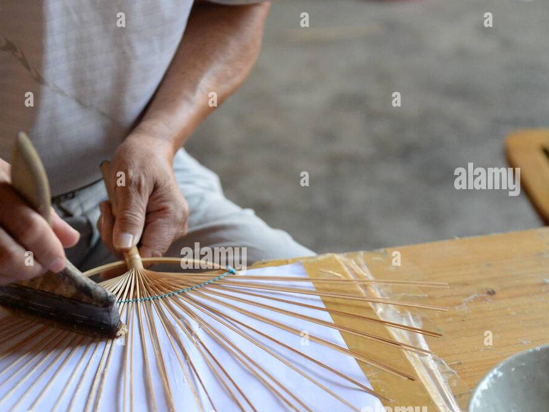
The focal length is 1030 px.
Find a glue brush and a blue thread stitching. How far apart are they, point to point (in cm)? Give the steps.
Glue brush: at (62, 285), depth ≈ 82.0 cm
Blue thread stitching: at (176, 291), depth ≈ 89.3 cm
Offset in the image plane ≈ 8.8 cm
Depth offset = 89.3 - 82.0 = 7.3 cm
Total distance = √(offset in the image plane² + depth offset²) = √(8.8² + 7.3²) = 11.4 cm
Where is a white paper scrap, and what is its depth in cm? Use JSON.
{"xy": [139, 403], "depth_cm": 77.9}
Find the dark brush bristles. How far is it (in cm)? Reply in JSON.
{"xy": [62, 311], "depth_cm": 83.8}
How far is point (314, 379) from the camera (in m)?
0.799
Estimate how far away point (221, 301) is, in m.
0.878
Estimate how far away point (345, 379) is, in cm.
80.0
